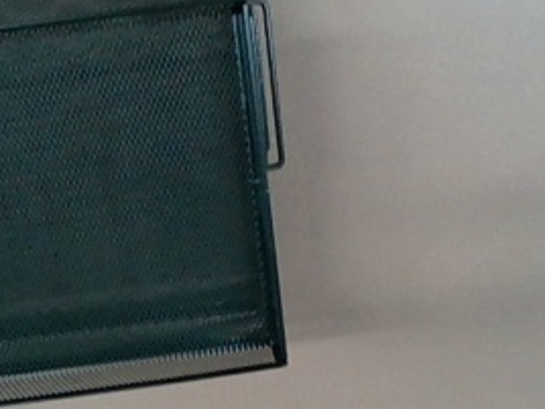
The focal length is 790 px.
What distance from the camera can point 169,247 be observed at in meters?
0.537

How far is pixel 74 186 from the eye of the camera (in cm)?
52.3

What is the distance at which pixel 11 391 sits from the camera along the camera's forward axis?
428 mm

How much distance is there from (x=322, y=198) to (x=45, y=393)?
0.806ft

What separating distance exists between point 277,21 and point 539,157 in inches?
8.45

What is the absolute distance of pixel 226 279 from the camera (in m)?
0.545

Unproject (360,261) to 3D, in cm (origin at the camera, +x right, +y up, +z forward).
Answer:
(6.4, -4.2, 58.8)

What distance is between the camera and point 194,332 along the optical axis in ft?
1.652

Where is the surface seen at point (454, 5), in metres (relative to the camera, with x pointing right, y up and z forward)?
(0.125, 0.138, 0.560)

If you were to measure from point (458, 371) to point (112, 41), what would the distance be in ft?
1.194

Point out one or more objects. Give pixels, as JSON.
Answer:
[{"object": "black mesh basket", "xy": [27, 110]}]

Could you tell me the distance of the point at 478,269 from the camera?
1.966 ft

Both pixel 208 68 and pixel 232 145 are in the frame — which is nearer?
pixel 208 68

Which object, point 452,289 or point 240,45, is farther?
point 452,289

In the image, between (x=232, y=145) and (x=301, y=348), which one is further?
(x=301, y=348)

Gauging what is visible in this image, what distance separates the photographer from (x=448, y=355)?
61.0 cm

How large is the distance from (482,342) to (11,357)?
34.8cm

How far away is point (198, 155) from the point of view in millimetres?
505
